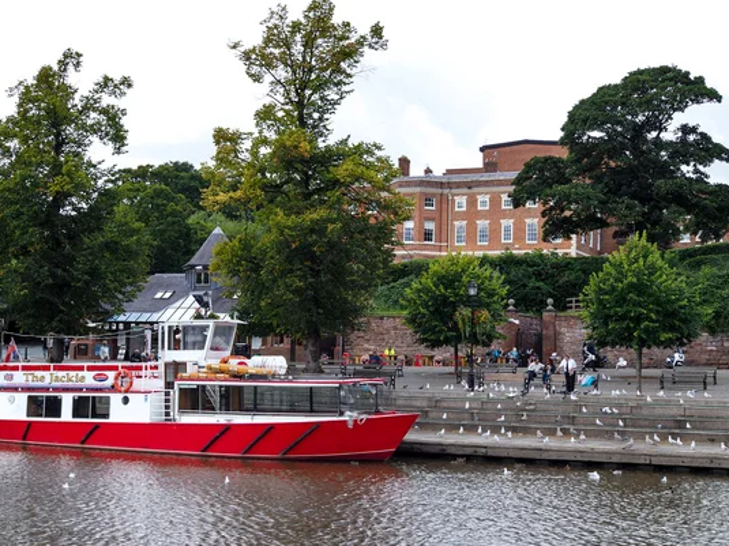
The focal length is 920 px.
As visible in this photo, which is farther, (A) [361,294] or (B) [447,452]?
(A) [361,294]

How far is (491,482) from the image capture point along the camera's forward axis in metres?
25.1

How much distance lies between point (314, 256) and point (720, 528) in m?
22.7

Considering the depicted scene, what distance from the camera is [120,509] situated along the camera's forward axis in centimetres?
2217

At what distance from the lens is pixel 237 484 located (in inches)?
998

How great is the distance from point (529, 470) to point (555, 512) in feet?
16.8

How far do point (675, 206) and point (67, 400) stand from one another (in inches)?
1693

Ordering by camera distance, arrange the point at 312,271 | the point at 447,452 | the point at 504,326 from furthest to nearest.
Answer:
the point at 504,326 → the point at 312,271 → the point at 447,452

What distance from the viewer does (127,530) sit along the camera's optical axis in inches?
793

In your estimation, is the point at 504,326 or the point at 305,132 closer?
the point at 305,132

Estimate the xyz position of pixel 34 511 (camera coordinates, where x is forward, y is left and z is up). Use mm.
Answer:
(21879, 7924, -5730)

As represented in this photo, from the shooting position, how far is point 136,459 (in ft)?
98.0

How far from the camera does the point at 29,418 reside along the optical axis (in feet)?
108

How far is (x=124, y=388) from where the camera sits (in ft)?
102

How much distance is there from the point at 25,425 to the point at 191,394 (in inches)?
284

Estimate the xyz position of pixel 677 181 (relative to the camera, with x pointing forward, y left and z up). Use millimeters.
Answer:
(58139, -19784, 5762)

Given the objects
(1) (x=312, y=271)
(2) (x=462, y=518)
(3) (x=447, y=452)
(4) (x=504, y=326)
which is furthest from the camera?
(4) (x=504, y=326)

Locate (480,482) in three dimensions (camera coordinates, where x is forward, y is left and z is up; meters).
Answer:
(25.08, -3.17, -5.74)

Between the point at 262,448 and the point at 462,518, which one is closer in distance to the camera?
the point at 462,518

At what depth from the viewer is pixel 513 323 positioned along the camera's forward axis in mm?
57477

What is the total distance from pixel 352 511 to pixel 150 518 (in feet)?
15.6

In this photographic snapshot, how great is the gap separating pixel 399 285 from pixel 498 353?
40.6 ft

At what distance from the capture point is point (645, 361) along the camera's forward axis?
53.0m
